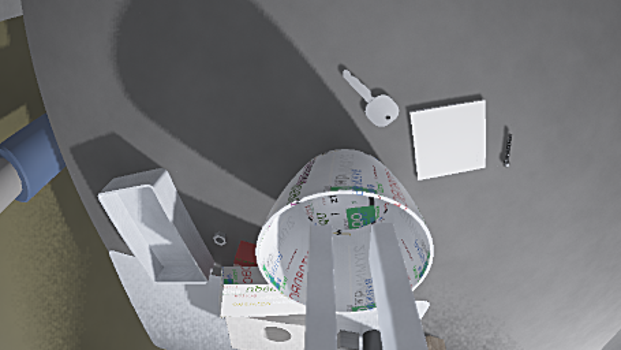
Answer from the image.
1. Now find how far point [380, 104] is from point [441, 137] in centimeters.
6.0 centimetres
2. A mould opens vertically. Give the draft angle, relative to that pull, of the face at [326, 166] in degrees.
12 deg
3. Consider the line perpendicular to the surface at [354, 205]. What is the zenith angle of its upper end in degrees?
0 deg
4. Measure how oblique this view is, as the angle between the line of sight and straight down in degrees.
32 deg
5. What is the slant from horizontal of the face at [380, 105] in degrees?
0 deg
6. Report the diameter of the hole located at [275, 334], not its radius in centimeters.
3.9 centimetres
